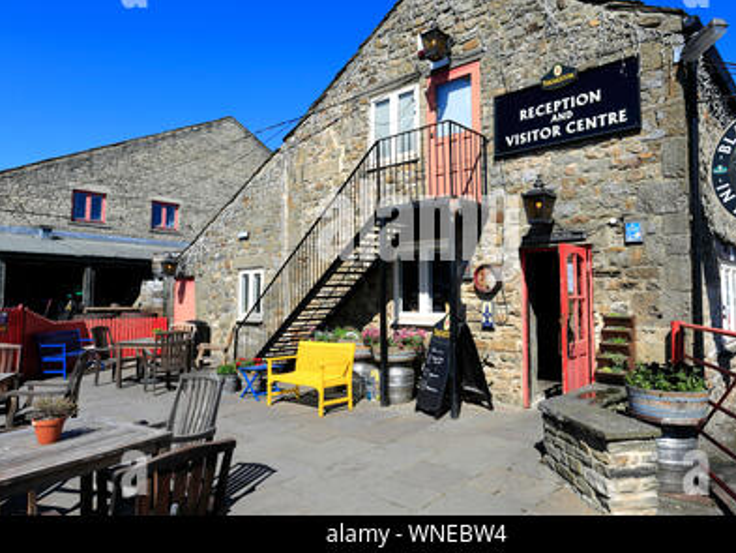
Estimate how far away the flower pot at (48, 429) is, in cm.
332.0
